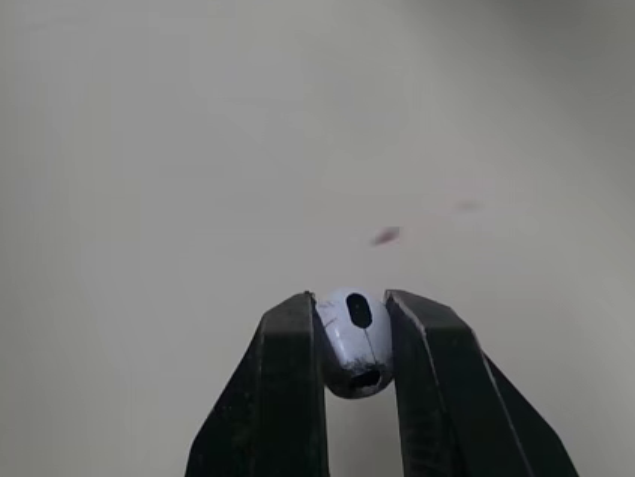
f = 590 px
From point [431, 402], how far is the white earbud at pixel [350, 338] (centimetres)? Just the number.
2.3
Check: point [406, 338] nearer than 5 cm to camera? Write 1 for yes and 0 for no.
0
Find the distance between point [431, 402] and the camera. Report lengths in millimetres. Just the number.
72
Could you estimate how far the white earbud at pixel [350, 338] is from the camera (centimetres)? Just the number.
9.2
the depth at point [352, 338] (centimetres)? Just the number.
9.2
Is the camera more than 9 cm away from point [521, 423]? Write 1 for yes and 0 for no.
0
